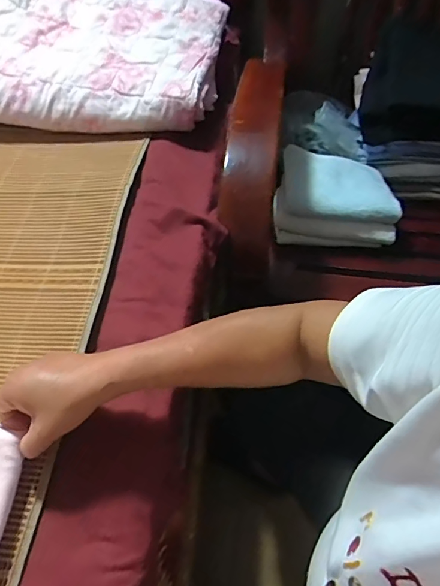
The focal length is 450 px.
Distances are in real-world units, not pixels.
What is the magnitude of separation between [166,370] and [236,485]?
51.7cm

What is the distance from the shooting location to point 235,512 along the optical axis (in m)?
0.947

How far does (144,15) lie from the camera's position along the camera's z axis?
0.825 meters

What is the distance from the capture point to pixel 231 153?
24.82 inches

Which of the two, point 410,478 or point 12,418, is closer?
point 410,478

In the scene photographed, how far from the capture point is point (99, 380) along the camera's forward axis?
437 millimetres

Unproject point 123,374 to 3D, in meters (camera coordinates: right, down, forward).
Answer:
(-0.093, 0.079, 0.438)

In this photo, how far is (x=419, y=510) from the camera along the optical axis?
29.3 cm

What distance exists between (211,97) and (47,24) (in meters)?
0.340

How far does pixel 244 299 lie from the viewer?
2.334 feet

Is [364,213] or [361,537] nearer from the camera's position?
[361,537]

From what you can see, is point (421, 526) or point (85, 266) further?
point (85, 266)

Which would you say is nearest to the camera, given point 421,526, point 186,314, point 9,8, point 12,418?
point 421,526

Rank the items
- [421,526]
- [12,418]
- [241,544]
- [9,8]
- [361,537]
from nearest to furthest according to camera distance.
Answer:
[421,526], [361,537], [12,418], [9,8], [241,544]

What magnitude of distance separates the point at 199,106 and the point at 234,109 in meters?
0.104

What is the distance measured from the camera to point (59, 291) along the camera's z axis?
60.0 cm

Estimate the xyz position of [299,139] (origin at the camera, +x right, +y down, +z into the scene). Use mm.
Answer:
(169, -326, 969)

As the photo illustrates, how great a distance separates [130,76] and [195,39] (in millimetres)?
158

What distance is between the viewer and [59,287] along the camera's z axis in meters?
0.605

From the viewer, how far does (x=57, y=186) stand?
2.370 feet

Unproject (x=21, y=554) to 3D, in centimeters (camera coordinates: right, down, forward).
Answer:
(-18.7, 24.6, 42.8)

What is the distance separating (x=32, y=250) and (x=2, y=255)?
44 millimetres

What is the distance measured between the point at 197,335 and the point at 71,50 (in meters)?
0.609
